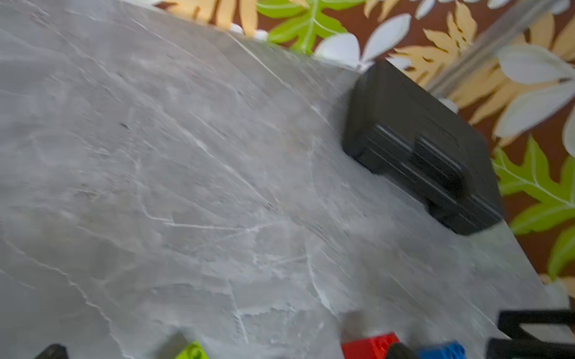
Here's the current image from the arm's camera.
- true distance the spot at pixel [389, 295] to the spot at pixel [570, 345]: 17.7 cm.
- the spot at pixel [389, 295] camera depth: 39.0 cm.
- range the spot at pixel [518, 288] to the spot at pixel [514, 52]: 43.0 cm.
- the spot at pixel [514, 52] distance from lens: 72.5 cm.
- proximity winner the spot at pixel [570, 345] vs the spot at pixel [518, 288]: The spot at pixel [570, 345].
- deeper object, the spot at pixel [272, 5] vs the spot at pixel [83, 106]: The spot at pixel [272, 5].
- the spot at pixel [343, 99] distance from viewpoint: 56.5 cm.
